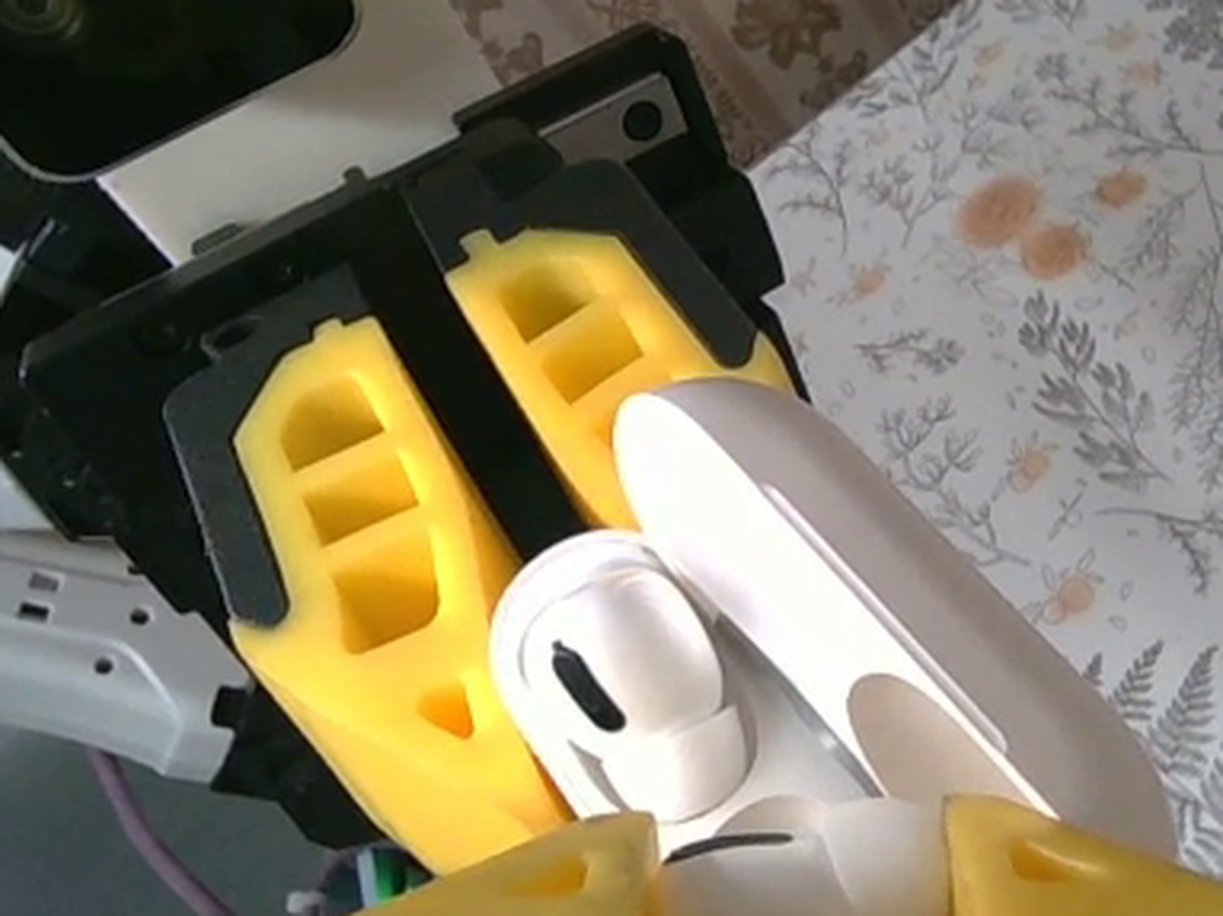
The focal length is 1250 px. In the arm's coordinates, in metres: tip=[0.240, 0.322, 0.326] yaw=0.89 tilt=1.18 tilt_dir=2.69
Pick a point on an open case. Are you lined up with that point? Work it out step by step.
Open case: pixel (866, 592)
Going straight down, the gripper lands at: (797, 869)
Error right in the image: about 0.011 m
Error up in the image: about 0.015 m
Image right, in the arm's axes = (cos(yaw), sin(yaw)) = (cos(0.89), sin(0.89)) = (0.629, 0.777)
Image up, in the arm's axes = (-sin(yaw), cos(yaw)) = (-0.777, 0.629)
Move = error right * image right + error up * image up = 0.011 * (0.629, 0.777) + 0.015 * (-0.777, 0.629) = (-0.005, 0.018) m
Target = tip + move = (0.240, 0.322) + (-0.005, 0.018) = (0.235, 0.340) m
Length of the move = sqrt((-0.005)^2 + 0.018^2) = 0.019 m
Lined up (within 0.02 m)? 0.019 < 0.02, so yes
